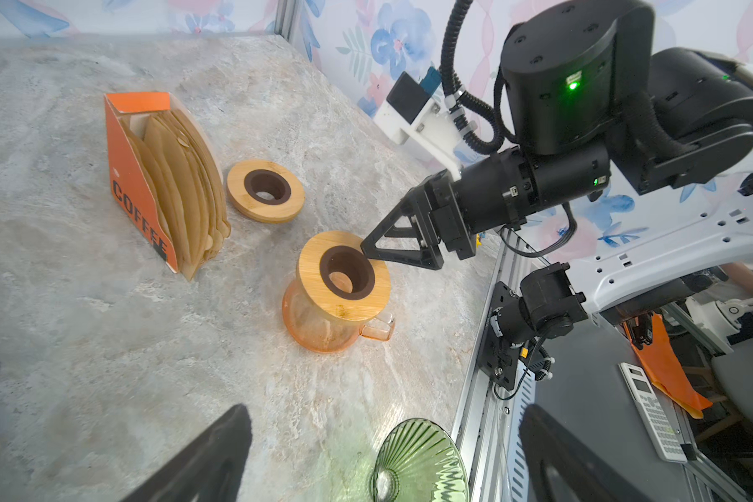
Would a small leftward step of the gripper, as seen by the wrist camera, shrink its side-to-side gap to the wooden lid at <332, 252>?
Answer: yes
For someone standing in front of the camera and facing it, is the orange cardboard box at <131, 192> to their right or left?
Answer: right
